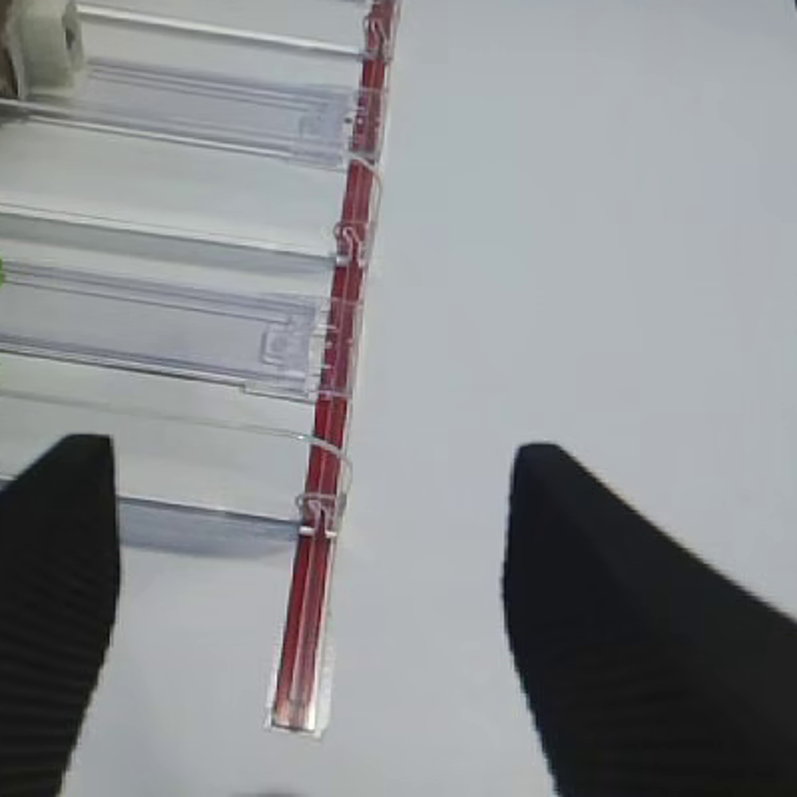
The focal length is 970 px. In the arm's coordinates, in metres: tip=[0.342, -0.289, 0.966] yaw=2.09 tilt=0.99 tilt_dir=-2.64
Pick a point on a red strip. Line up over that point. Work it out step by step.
Red strip: pixel (341, 359)
Spot straight below the gripper: (296, 748)
Offset right in the picture: about 0.013 m
Offset up in the picture: about 0.120 m
Picture right, in the arm's axes = (cos(yaw), sin(yaw)) = (cos(2.09), sin(2.09)) = (-0.496, 0.868)
Picture up, in the arm's axes = (-sin(yaw), cos(yaw)) = (-0.868, -0.496)
Move = offset right * picture right + offset up * picture up = 0.013 * (-0.496, 0.868) + 0.120 * (-0.868, -0.496) = (-0.111, -0.048) m
Goal = tip + move = (0.342, -0.289) + (-0.111, -0.048) = (0.231, -0.337) m
Length of the move = sqrt((-0.111)^2 + (-0.048)^2) = 0.121 m
Lined up before the move (within 0.02 m)? 0.121 >= 0.02, so no
